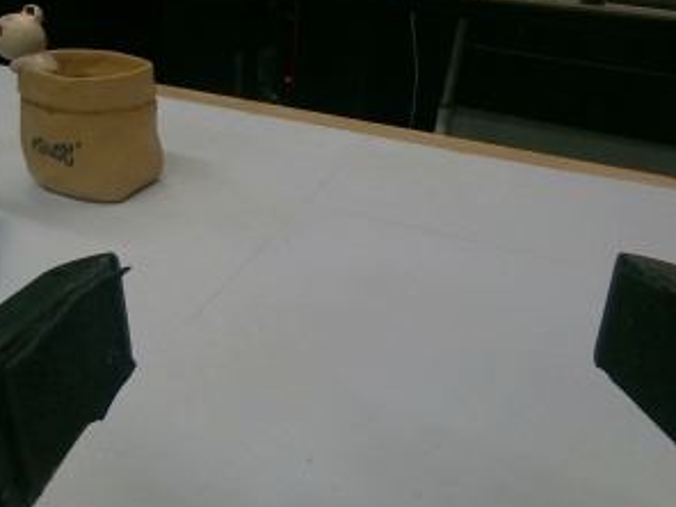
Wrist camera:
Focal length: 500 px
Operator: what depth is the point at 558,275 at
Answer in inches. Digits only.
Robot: 10.7
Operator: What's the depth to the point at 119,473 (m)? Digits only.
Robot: 0.153
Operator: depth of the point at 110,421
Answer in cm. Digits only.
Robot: 16.9
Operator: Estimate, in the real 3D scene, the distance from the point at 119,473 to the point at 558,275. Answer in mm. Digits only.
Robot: 230
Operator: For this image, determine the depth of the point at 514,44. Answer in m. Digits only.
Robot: 1.548
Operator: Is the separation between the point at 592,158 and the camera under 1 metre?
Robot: No
